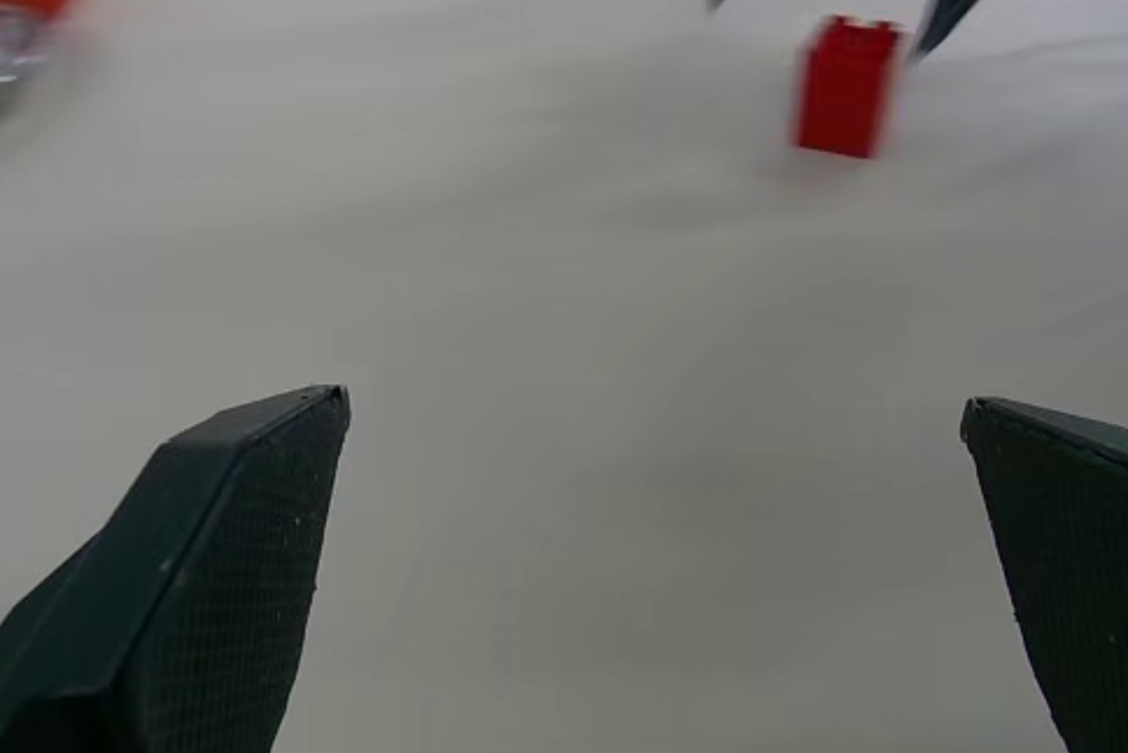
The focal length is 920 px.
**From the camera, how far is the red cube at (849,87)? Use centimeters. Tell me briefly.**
The red cube at (849,87) is at a depth of 32.9 centimeters.

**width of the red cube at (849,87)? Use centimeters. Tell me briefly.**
For the red cube at (849,87), the width is 3.1 centimeters.

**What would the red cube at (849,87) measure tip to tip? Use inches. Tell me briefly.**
The overall length of the red cube at (849,87) works out to 1.9 inches.

